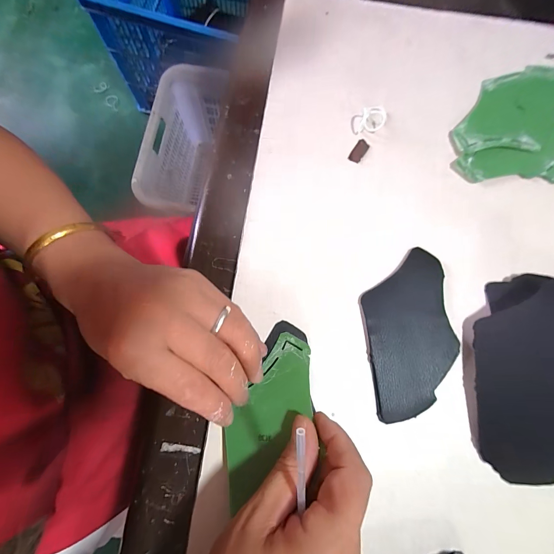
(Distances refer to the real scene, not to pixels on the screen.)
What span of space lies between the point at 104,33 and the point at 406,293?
3.743 ft

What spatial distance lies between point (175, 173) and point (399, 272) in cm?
91.9

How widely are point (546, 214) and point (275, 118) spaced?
9.83 inches

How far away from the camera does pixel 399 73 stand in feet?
0.939

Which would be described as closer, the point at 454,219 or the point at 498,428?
the point at 498,428

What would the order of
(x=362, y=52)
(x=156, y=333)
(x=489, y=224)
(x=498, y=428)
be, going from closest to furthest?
1. (x=156, y=333)
2. (x=498, y=428)
3. (x=489, y=224)
4. (x=362, y=52)

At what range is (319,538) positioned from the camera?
0.138 meters

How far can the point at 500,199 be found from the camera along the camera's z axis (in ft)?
0.856

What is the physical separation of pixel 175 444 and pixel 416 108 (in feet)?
1.144

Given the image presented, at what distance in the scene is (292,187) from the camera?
265 millimetres

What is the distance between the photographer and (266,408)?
0.679 feet

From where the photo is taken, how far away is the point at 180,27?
2.455 feet

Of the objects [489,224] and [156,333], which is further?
[489,224]

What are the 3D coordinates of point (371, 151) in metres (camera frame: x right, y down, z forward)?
(0.084, -0.112, 0.269)

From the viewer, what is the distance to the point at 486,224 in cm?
25.7

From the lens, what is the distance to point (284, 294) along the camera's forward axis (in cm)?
24.1

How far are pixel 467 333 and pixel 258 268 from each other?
172 mm

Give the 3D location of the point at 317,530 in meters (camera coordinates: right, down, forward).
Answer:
(0.019, 0.118, 0.140)

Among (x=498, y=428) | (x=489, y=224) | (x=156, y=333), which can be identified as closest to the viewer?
(x=156, y=333)

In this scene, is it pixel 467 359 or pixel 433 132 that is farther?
pixel 433 132

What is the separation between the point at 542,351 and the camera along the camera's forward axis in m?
0.208

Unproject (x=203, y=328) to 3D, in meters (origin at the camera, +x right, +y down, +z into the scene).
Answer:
(-0.043, 0.030, 0.177)

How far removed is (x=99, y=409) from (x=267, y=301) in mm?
180
